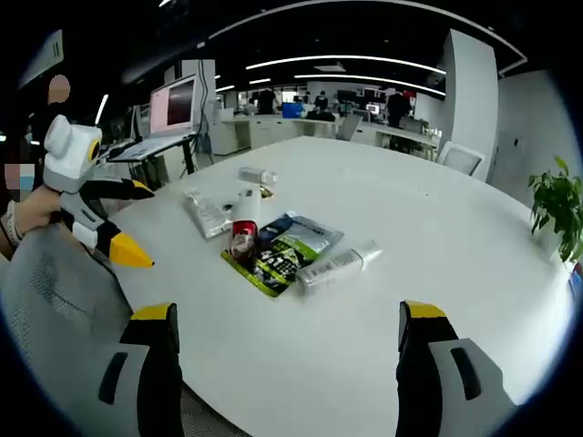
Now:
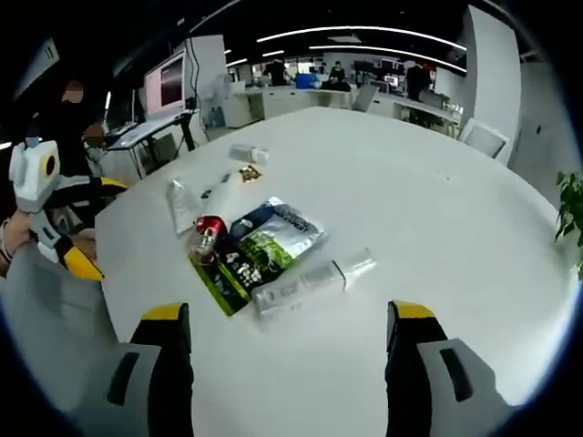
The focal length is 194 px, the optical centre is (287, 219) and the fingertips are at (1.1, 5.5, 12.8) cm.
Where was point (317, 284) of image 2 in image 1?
[345, 263]
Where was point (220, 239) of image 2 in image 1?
[253, 240]
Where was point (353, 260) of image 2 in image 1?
[366, 249]
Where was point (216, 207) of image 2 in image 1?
[245, 215]
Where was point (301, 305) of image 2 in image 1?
[335, 280]
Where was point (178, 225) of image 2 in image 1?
[205, 230]
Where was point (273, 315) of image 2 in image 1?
[316, 288]
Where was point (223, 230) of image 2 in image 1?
[256, 233]
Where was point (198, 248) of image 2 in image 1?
[236, 246]
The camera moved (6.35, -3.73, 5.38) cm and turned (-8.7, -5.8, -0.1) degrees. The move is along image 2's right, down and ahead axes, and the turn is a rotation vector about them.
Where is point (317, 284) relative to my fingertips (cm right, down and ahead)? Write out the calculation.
Same point in image 1: (345, 263)
Lens distortion: small
Without the rotation = (345, 263) rotated by (8.7, 5.8, 0.1) degrees = (365, 234)
Shift in y = 234 - 284 = -50 px
Pixels from centre = 234 - 219 = 15 px
Depth = (focal length × move down - pixels from centre × move ahead) / shift = (194 × (-3.73) - 15 × 5.38) / (-50) = (-723.62 - 80.7) / (-50) = -804.32 / (-50) = 16.1 cm
Right of the camera ≈ 2.6 cm
Down from the camera ≈ 5.7 cm
Offset = (right, down, depth) - fingertips = (2.6, 5.7, 16.1) - (1.1, 5.5, 12.8) = (1.5, 0.2, 3.3) cm
Between the fingers? no
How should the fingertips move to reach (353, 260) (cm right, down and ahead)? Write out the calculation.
Same point in image 1: (366, 249)
Lens distortion: small
Without the rotation = (366, 249) rotated by (8.7, 5.8, 0.1) degrees = (389, 220)
Shift in y = 220 - 260 = -40 px
Pixels from centre = 220 - 219 = 1 px
Depth = (focal length × move down - pixels from centre × move ahead) / shift = (194 × (-3.73) - 1 × 5.38) / (-40) = (-723.62 - 5.38) / (-40) = -729 / (-40) = 18.2 cm
Right of the camera ≈ 6.6 cm
Down from the camera ≈ 4.1 cm
Offset = (right, down, depth) - fingertips = (6.6, 4.1, 18.2) - (1.1, 5.5, 12.8) = (5.5, -1.4, 5.4) cm
Between the fingers? no
